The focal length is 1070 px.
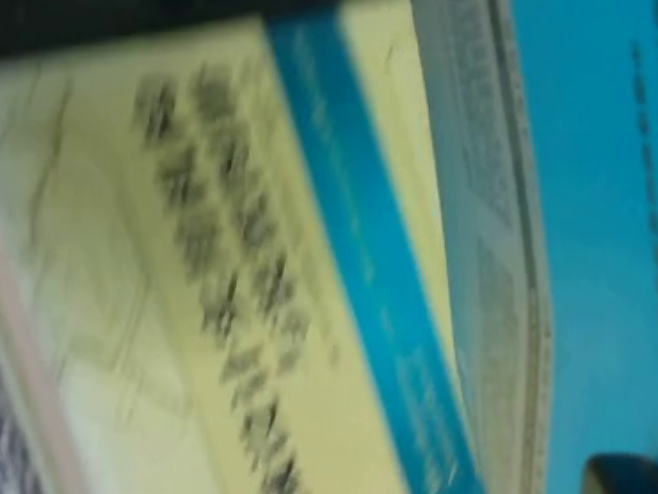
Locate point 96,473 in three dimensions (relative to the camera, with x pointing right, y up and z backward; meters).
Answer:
(-0.064, -0.063, -0.296)

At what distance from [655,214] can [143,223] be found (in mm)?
242

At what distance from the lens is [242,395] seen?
0.341 meters

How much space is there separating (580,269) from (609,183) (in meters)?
0.015

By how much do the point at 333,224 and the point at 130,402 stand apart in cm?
11.0

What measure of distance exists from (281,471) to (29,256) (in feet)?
0.358

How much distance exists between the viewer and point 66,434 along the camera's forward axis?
0.295 meters

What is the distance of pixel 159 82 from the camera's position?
1.127ft

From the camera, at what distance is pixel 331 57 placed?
0.403 m

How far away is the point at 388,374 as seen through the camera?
39.0 cm

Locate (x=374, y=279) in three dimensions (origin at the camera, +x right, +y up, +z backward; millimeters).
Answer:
(17, -12, -395)

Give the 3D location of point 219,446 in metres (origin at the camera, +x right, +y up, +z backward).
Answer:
(-0.034, -0.061, -0.329)

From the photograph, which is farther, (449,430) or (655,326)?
(449,430)

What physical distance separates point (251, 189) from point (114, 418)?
9.6 centimetres

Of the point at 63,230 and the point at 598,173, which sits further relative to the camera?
the point at 63,230

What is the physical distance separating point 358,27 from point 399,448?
0.530 ft

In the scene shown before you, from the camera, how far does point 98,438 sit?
29.8 cm

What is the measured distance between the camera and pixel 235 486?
330 mm

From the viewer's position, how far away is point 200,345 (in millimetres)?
333

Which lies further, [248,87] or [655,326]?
[248,87]

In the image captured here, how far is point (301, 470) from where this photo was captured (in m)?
0.351
